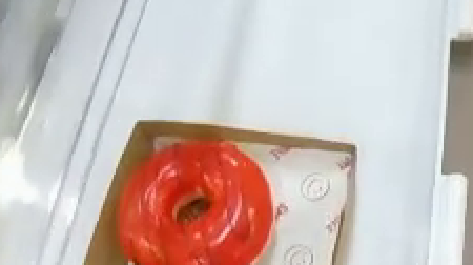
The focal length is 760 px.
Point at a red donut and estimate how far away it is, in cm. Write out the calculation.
Location: (194, 209)
Endpoints: (118, 214), (272, 214)
Size in the image = 272 - 118 = 154 px
True size ≈ 9.0 cm
Depth = focal length * true size / size in the image = 760 * 9.0 / 154 = 44.4 cm
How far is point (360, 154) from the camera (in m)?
0.47
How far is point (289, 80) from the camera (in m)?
0.51
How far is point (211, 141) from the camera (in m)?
0.45
